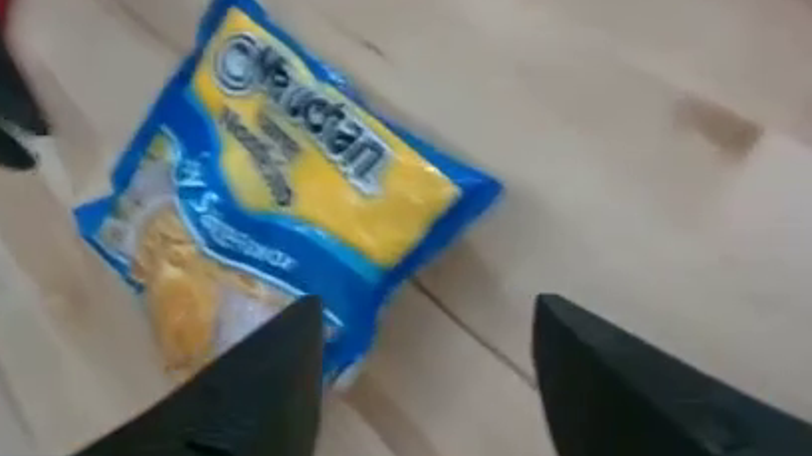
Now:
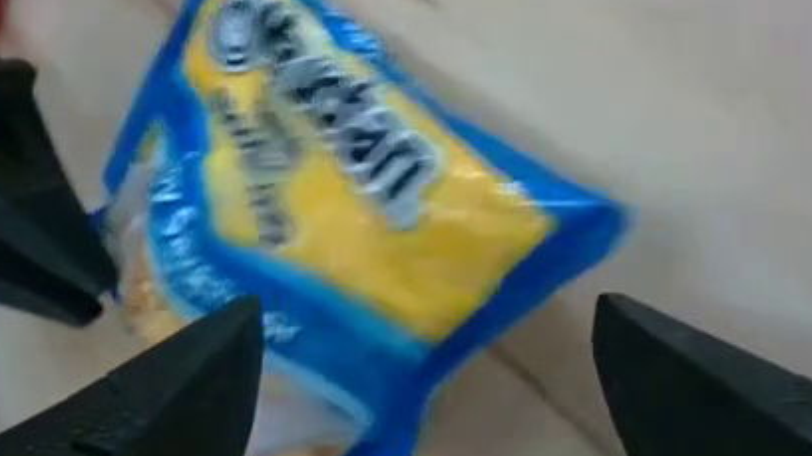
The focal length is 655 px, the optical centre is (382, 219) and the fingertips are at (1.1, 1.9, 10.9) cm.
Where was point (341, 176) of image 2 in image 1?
[327, 162]
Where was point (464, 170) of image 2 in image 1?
[406, 160]
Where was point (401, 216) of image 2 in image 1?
[366, 188]
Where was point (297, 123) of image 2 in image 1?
[294, 130]
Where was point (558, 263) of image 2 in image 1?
[463, 216]
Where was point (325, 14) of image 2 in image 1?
[306, 57]
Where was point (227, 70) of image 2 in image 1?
[231, 93]
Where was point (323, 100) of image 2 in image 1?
[312, 115]
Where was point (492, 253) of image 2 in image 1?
[424, 211]
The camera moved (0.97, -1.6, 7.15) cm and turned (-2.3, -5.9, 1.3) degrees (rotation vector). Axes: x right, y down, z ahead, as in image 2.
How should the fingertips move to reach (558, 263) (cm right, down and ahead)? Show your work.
In image 1: (463, 216)
Lens distortion: small
Without the rotation = (463, 216) rotated by (2.3, 5.9, -1.3) degrees = (532, 187)
Shift in y = 187 - 263 = -76 px
Pixels from centre = 187 - 219 = -32 px
Depth = (focal length * move down - pixels from centre * move ahead) / shift = (655 * (-1.6) - (-32) * 7.15) / (-76) = (-1048 - (-228.8)) / (-76) = -819.2 / (-76) = 10.8 cm
Right of the camera = (x - centre x) * depth / focal length = (558 - 382) * 10.8 / 655 = 2.9 cm
Down from the camera = (y - centre y) * depth / focal length = (263 - 219) * 10.8 / 655 = 0.7 cm
Offset = (right, down, depth) - fingertips = (2.9, 0.7, 10.8) - (1.1, 1.9, 10.9) = (1.8, -1.2, -0.1) cm
Between the fingers? maybe
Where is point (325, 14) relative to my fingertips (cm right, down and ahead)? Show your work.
In image 1: (306, 57)
Lens distortion: small
Without the rotation = (306, 57) rotated by (2.3, 5.9, -1.3) degrees = (369, 31)
Shift in x = 369 - 325 = 44 px
Pixels from centre = 369 - 382 = -13 px
Depth = (focal length * move right - pixels from centre * move ahead) / shift = (655 * 0.97 - (-13) * 7.15) / 44 = (635.35 - (-92.95)) / 44 = 728.3 / 44 = 16.6 cm
Right of the camera = (x - centre x) * depth / focal length = (325 - 382) * 16.6 / 655 = -1.4 cm
Down from the camera = (y - centre y) * depth / focal length = (14 - 219) * 16.6 / 655 = -5.2 cm
Offset = (right, down, depth) - fingertips = (-1.4, -5.2, 16.6) - (1.1, 1.9, 10.9) = (-2.5, -7.1, 5.7) cm
Between the fingers? no
